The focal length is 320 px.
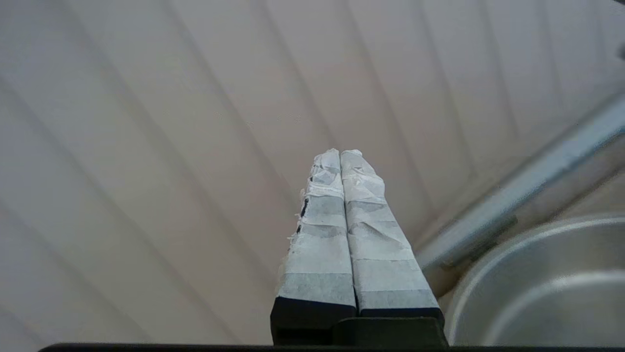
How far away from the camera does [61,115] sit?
0.250m

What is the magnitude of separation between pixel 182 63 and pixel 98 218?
0.158m

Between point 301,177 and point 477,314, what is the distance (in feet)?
0.766

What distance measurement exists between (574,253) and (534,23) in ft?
0.830

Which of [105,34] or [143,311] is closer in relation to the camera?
[105,34]

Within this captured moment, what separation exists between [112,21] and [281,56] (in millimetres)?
131

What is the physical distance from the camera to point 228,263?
33.0cm

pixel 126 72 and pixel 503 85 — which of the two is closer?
pixel 126 72

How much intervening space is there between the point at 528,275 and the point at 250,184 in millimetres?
320

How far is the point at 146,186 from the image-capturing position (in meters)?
0.282

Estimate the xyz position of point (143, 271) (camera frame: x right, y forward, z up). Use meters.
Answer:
(-0.167, 0.308, -0.088)

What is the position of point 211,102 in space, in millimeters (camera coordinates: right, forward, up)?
(-88, 274, 68)

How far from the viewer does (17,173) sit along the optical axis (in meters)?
0.257

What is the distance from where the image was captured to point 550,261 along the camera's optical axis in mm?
347

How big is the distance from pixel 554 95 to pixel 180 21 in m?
0.418

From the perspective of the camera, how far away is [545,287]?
351 mm

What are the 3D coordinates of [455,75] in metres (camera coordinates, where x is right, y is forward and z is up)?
(0.150, 0.333, 0.111)

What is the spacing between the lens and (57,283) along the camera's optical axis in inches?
11.55

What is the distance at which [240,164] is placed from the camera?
299 mm

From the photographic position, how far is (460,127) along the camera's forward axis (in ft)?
1.176
